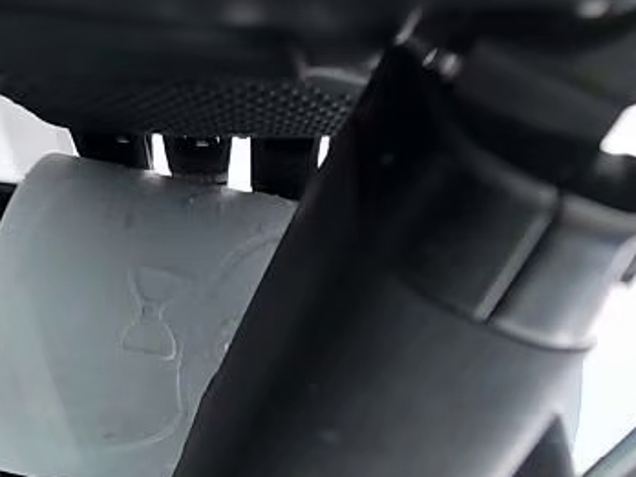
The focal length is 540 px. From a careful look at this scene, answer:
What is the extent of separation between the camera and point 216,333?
0.092m

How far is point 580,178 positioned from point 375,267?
1.9cm

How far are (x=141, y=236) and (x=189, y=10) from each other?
0.182 feet

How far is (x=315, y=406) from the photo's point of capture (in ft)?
0.185

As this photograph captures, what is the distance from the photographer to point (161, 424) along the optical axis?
92 mm

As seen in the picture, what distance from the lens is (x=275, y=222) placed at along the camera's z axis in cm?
9.9

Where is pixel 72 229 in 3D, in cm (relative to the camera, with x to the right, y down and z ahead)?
(-4.6, -0.2, 9.8)

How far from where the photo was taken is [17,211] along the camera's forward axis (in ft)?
0.333

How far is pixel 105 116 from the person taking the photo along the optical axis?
8.4cm

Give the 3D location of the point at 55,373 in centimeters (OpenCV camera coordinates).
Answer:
(-4.8, 2.4, 9.3)

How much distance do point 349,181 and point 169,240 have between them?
0.167 feet

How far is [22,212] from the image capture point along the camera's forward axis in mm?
101

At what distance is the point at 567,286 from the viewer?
0.051 m

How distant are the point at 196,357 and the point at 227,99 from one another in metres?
0.043

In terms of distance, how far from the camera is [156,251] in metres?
0.096

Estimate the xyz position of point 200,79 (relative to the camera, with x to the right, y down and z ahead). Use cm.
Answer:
(-1.3, -1.8, 6.1)

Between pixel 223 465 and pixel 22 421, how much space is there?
2.27 inches
